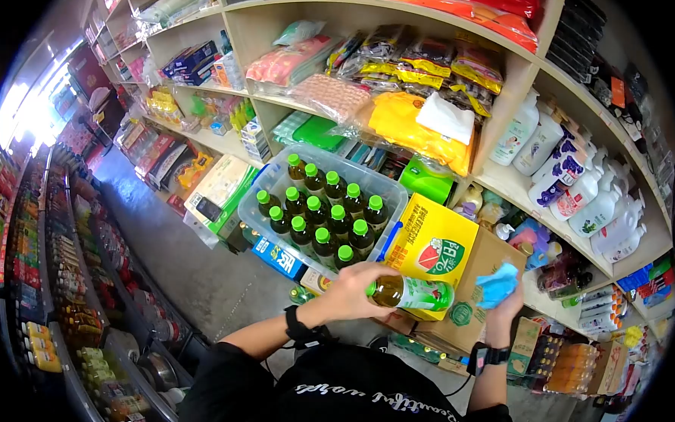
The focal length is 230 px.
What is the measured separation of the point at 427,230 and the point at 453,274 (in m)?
0.129

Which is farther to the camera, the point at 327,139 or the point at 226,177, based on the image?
the point at 226,177

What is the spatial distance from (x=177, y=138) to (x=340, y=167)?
1464mm

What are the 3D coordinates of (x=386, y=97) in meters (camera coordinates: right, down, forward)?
(0.144, -0.332, 0.615)

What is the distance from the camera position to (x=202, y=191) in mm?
950

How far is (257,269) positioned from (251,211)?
1.043m

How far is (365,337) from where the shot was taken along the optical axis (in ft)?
4.259

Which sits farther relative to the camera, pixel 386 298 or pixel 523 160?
pixel 523 160

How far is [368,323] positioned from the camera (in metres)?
1.419

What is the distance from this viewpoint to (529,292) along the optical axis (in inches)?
27.22

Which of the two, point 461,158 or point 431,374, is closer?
point 461,158

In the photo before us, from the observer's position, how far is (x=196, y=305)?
1.374 m

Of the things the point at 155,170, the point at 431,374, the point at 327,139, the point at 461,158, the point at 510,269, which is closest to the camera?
the point at 510,269

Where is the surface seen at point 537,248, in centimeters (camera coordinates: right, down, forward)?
(70.7, 12.8, 58.7)

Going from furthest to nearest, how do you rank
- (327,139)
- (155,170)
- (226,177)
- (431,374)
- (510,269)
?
1. (155,170)
2. (431,374)
3. (226,177)
4. (327,139)
5. (510,269)

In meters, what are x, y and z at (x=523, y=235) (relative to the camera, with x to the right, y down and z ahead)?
(0.669, 0.082, 0.632)

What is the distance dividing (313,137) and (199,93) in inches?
37.75

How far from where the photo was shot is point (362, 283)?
347mm

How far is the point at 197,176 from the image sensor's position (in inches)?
42.90

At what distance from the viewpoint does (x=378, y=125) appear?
58.3 centimetres

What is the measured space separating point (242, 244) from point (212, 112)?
0.814 metres

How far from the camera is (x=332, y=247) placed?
53.8 centimetres

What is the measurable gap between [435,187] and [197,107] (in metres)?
1.425
